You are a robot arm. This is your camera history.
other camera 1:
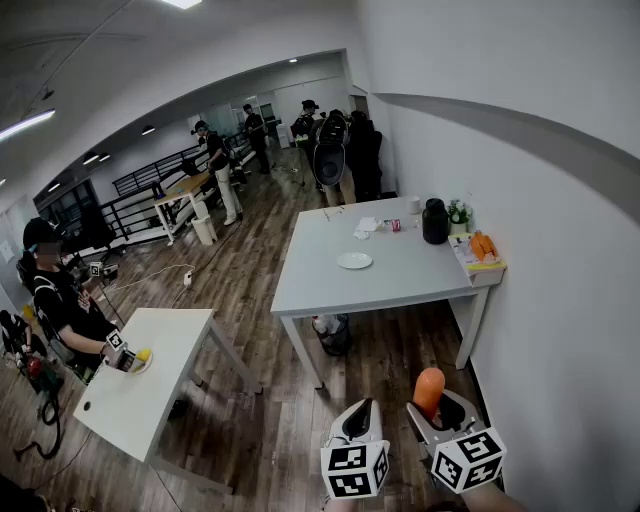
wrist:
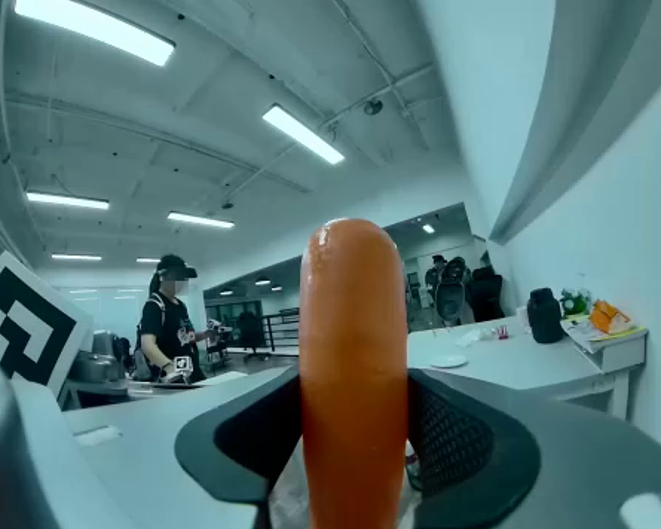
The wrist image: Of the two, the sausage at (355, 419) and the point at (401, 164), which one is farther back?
point at (401, 164)
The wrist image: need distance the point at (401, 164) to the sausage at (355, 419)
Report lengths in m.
3.88
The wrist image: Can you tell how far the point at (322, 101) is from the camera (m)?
2.13
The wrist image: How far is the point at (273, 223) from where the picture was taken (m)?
4.97
